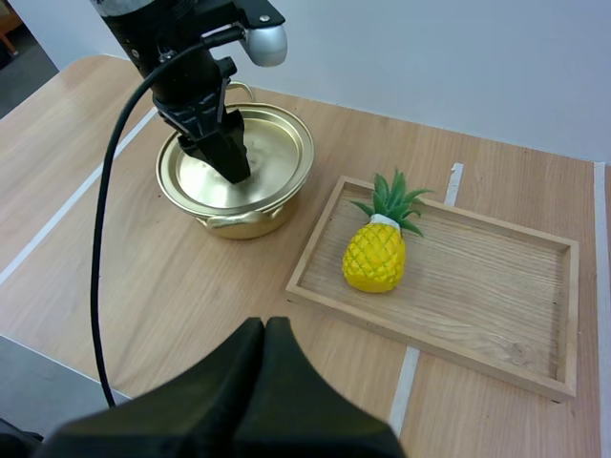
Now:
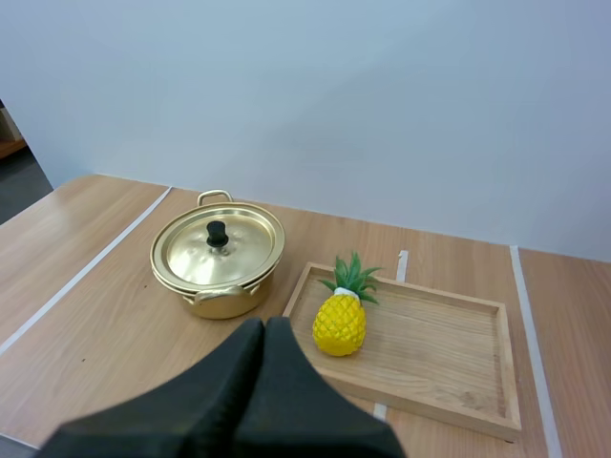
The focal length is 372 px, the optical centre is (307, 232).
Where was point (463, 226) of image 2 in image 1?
[538, 136]
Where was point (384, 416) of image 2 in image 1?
[415, 363]
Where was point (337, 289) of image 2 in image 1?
[374, 216]
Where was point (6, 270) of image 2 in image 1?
[14, 171]
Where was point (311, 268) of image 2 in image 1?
[345, 183]
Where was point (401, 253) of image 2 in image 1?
[454, 166]
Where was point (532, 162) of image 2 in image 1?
out of view
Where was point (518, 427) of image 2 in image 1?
[572, 393]
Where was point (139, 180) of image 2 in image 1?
hidden
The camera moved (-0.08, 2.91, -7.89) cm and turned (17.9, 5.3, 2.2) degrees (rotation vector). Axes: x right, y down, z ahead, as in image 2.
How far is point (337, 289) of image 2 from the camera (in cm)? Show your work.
In image 1: (374, 216)
Lens distortion: small
Without the rotation = (374, 216) rotated by (-17.9, -5.3, -2.2) degrees = (342, 332)
Disparity in y = 332 - 289 = 43 px
Pixels from centre = 332 - 232 = 100 px
Depth = (focal length × move down - pixels from centre × move ahead) / disparity = (372 × 2.91 - 100 × (-7.89)) / 43 = (1082.52 - (-789)) / 43 = 1871.52 / 43 = 43.5 cm
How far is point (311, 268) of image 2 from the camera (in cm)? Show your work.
In image 1: (345, 183)
Lens distortion: small
Without the rotation = (345, 183) rotated by (-17.9, -5.3, -2.2) degrees = (311, 299)
Disparity in y = 299 - 268 = 31 px
Pixels from centre = 299 - 232 = 67 px
Depth = (focal length × move down - pixels from centre × move ahead) / disparity = (372 × 2.91 - 67 × (-7.89)) / 31 = (1082.52 - (-528.63)) / 31 = 1611.15 / 31 = 52.0 cm
